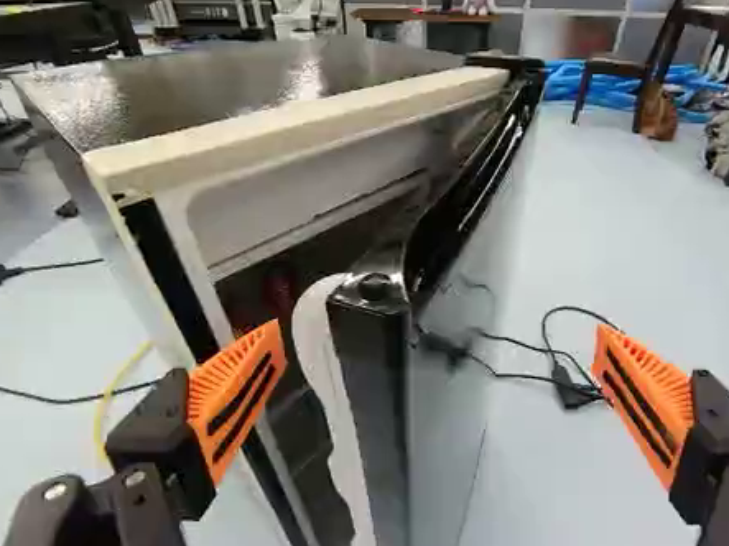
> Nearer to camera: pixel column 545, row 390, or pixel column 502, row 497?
pixel column 502, row 497
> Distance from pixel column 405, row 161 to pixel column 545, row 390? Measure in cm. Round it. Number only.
77
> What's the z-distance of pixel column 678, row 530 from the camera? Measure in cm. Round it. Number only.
71
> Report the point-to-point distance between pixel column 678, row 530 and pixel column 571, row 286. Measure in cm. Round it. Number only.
76
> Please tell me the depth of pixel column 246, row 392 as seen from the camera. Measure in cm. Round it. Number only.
16
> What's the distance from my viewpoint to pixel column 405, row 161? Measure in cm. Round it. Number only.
54
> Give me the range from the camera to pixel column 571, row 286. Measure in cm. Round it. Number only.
130
